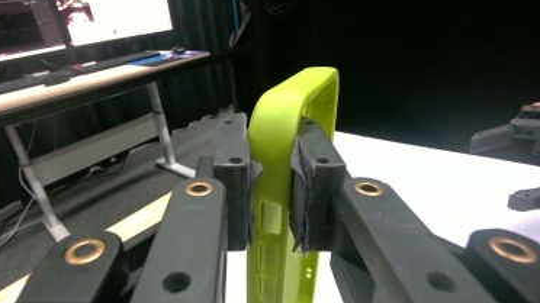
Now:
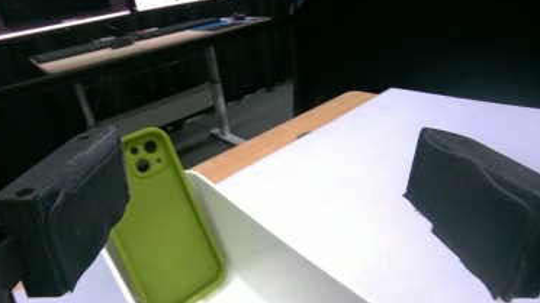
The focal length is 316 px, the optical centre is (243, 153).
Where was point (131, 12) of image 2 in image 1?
[66, 46]
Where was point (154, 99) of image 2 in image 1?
[95, 131]
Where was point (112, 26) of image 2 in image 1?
[45, 61]
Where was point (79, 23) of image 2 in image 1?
[8, 59]
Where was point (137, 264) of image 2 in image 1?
out of view
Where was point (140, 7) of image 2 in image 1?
[76, 42]
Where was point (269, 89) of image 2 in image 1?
[213, 115]
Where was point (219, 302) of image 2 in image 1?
out of view
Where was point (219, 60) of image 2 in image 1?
[163, 89]
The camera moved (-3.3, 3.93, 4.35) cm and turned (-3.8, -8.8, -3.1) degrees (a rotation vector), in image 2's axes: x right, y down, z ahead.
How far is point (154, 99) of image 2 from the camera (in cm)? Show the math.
Same point in image 1: (95, 131)
Lens distortion: small
Without the rotation = (95, 131) rotated by (3.8, 8.8, 3.1) degrees = (152, 105)
Parallax in y = 105 - 99 = 6 px, too small to triangulate
Depth ~ 205.0 cm
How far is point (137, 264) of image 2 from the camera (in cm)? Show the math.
Same point in image 1: out of view, so can't triangulate
Depth ~ 25.5 cm
